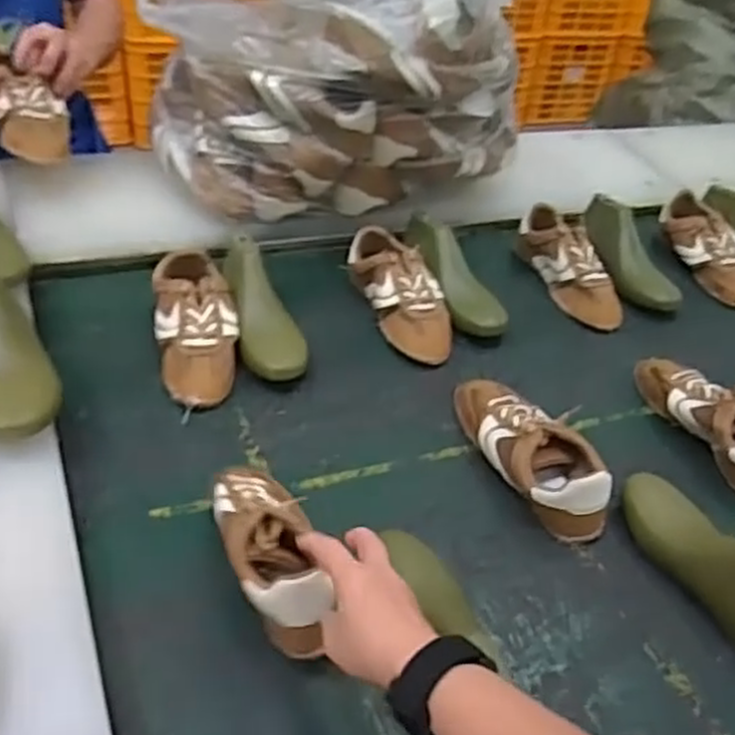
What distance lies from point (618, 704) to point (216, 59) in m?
0.879

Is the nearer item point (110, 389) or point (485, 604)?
point (485, 604)

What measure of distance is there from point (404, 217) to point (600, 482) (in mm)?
547

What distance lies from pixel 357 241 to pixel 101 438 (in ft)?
1.401

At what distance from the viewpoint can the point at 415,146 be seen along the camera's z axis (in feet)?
3.487

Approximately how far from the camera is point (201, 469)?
782mm

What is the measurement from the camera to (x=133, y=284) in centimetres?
100.8

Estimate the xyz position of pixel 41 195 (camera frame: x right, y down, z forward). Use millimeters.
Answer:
(-432, -223, 1108)

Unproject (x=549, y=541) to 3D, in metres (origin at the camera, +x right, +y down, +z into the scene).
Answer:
(0.176, 0.168, 0.742)

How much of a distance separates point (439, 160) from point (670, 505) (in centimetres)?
58.3

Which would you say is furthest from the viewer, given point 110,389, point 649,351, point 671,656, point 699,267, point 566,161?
point 566,161

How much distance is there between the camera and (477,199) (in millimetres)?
1383

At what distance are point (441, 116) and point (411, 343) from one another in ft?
1.116

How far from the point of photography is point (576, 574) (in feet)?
2.338

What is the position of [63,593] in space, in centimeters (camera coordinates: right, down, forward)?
(-22.9, 17.1, 58.9)

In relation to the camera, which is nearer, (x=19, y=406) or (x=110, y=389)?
(x=19, y=406)

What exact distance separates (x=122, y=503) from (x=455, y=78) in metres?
0.646

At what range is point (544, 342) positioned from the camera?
1.021 m

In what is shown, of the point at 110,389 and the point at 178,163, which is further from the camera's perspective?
the point at 178,163

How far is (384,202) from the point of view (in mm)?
1112

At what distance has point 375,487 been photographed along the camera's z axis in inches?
30.77

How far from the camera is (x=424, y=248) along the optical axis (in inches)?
41.13

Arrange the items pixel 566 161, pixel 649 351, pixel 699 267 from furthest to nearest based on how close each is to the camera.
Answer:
pixel 566 161, pixel 699 267, pixel 649 351
